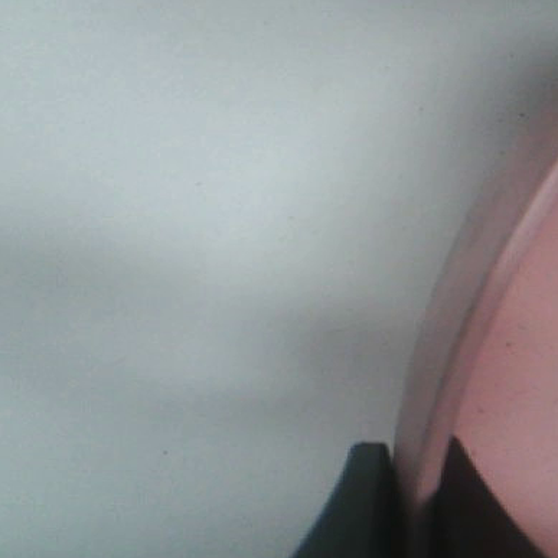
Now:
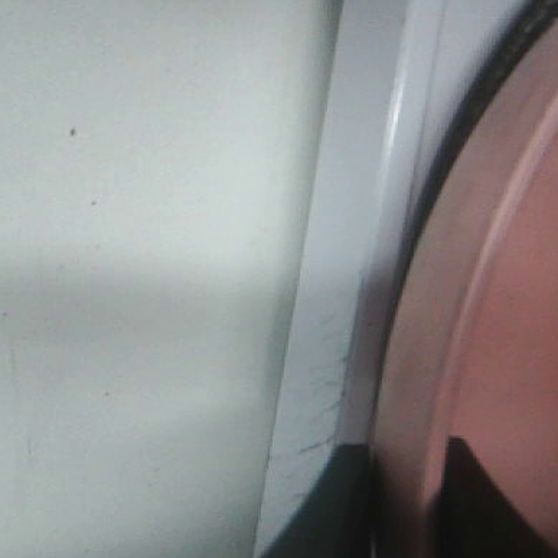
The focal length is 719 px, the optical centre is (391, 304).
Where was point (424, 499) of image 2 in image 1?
moved
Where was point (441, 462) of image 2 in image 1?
on the gripper
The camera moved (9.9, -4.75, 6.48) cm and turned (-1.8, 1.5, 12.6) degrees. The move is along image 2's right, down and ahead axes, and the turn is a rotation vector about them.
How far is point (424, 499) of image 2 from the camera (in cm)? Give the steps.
Match in image 1: it moved, so can't triangulate
Depth by eye: about 10.3 cm
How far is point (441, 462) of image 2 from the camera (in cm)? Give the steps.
Match in image 1: it moves with the camera, so can't triangulate
Depth by eye: about 10.3 cm
